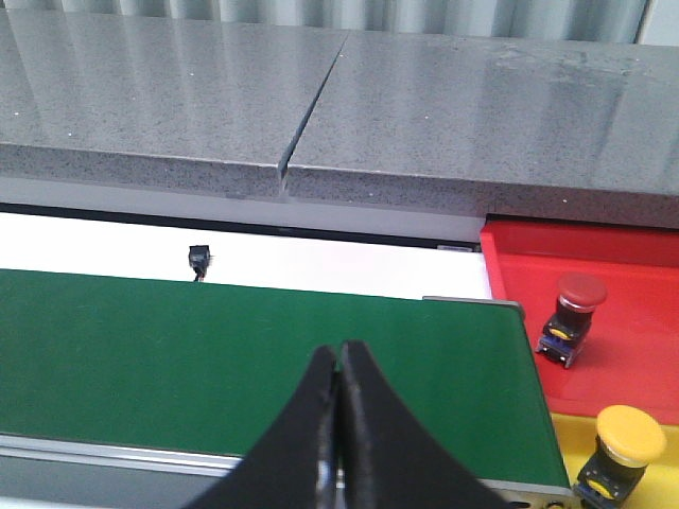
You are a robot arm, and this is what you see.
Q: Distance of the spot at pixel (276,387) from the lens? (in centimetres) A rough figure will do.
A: 34
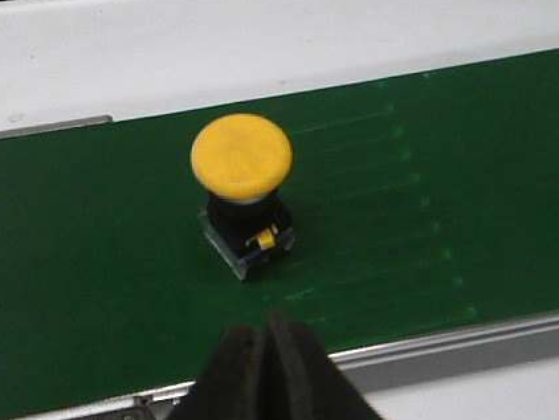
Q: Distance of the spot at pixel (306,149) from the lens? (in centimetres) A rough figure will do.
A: 34
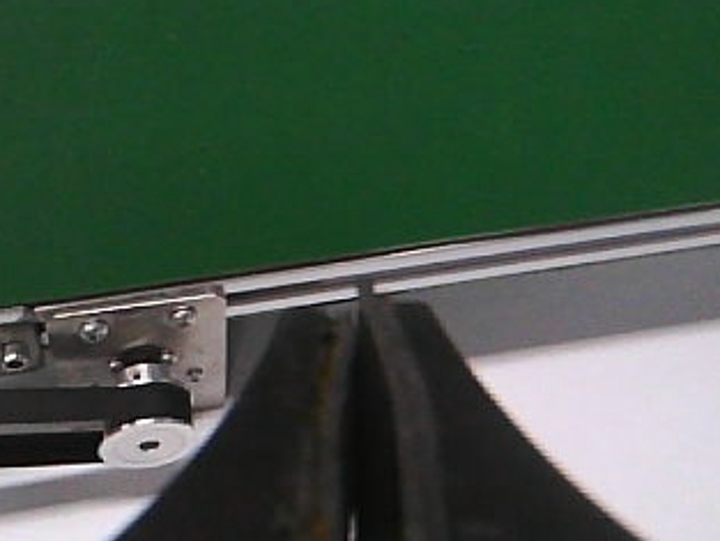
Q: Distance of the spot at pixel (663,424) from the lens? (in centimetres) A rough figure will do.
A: 38
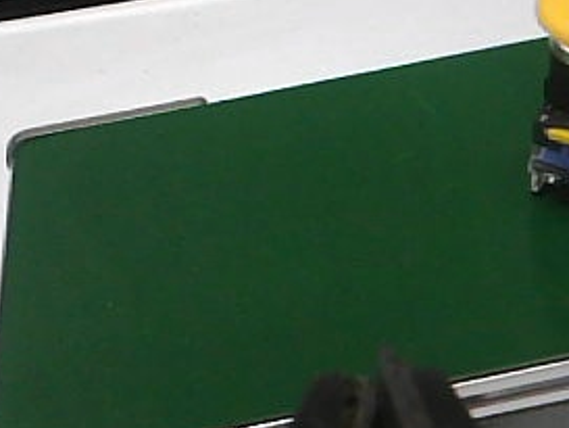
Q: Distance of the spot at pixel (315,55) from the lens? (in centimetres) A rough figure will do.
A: 53
